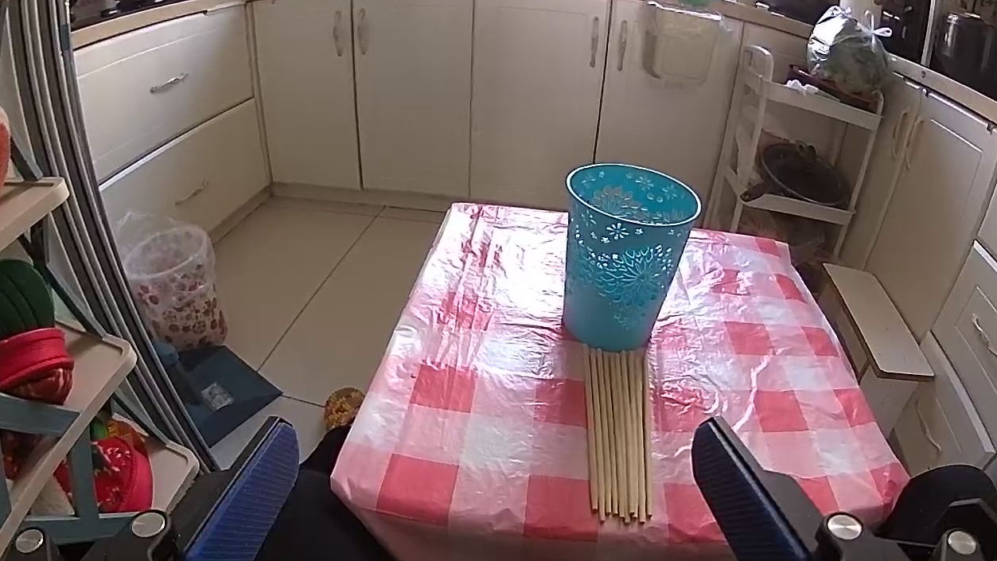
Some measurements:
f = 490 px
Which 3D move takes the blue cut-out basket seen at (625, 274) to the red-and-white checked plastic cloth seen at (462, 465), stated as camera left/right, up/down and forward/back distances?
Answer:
Left 5.7 inches, then down 6.0 inches, then back 2.4 inches.
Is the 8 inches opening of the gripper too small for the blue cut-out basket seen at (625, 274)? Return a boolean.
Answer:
False
